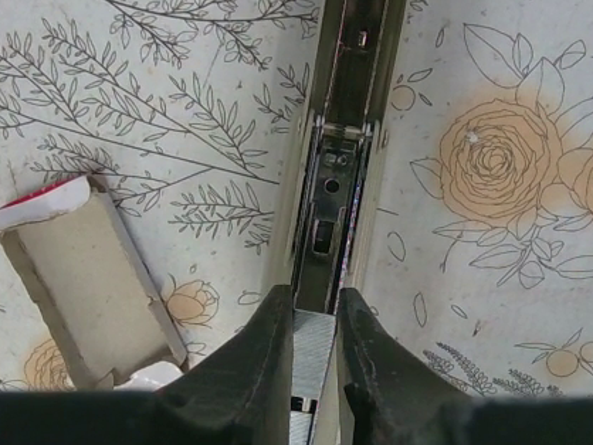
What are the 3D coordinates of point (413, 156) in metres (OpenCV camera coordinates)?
(0.039, -0.022, 0.183)

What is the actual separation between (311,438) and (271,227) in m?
0.071

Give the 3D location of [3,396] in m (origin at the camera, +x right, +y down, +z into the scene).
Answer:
(-0.018, 0.011, 0.035)

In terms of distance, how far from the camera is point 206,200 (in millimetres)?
191

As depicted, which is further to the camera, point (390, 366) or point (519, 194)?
point (519, 194)

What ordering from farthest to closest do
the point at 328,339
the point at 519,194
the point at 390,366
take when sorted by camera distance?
1. the point at 519,194
2. the point at 328,339
3. the point at 390,366

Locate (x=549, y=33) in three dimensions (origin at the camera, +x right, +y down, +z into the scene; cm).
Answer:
(8.0, -6.0, 17.2)

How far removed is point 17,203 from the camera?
18.8cm

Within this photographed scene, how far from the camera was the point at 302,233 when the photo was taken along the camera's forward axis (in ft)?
0.530

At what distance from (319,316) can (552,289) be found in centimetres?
8.8

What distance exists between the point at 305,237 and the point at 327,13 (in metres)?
0.062

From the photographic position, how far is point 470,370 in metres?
0.197

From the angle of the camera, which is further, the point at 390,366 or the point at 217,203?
the point at 217,203

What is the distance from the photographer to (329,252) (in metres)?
0.162

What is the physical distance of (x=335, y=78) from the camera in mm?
154

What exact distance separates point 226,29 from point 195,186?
0.172 feet

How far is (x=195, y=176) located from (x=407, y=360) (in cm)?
11.8

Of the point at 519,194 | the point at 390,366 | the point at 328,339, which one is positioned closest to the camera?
the point at 390,366

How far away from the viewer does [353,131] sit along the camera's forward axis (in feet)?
0.511

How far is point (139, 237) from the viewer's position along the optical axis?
0.643 feet

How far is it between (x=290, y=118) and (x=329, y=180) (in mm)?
37

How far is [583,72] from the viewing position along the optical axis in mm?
174

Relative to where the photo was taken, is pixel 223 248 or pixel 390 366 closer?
pixel 390 366
